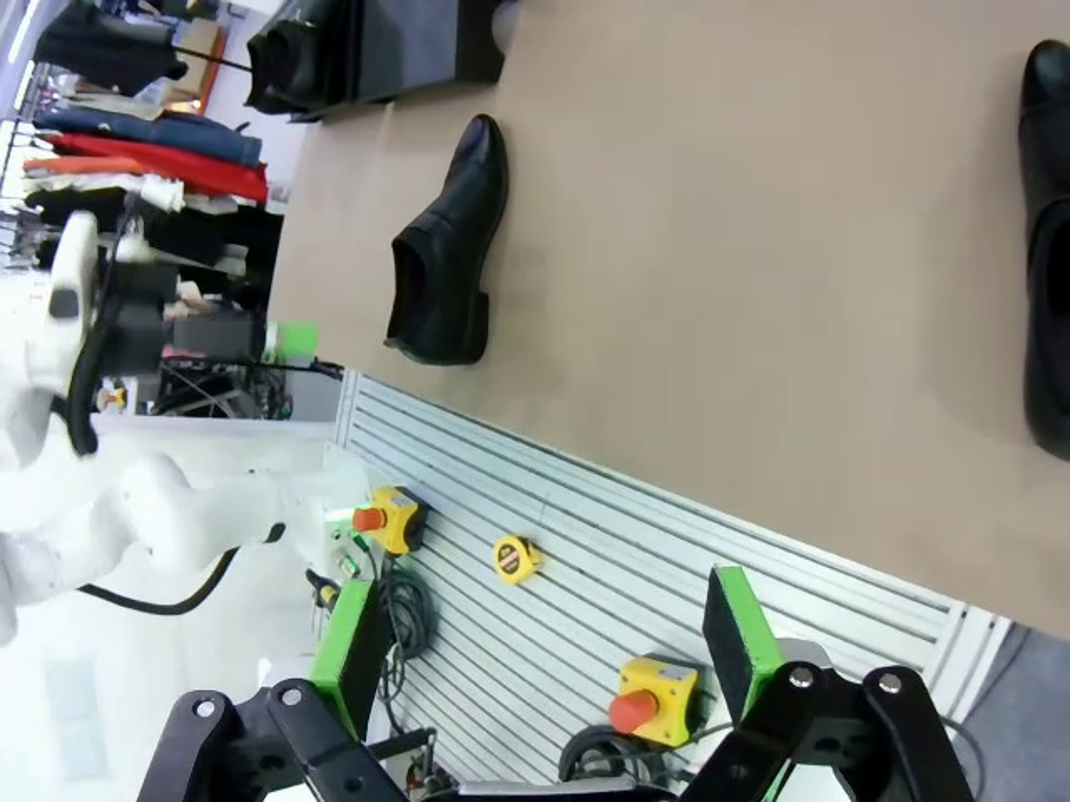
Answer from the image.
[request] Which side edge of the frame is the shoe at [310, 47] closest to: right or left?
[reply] left
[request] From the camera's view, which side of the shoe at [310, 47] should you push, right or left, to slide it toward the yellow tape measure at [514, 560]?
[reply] left
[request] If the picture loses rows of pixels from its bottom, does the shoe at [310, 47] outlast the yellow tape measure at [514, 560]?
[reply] yes
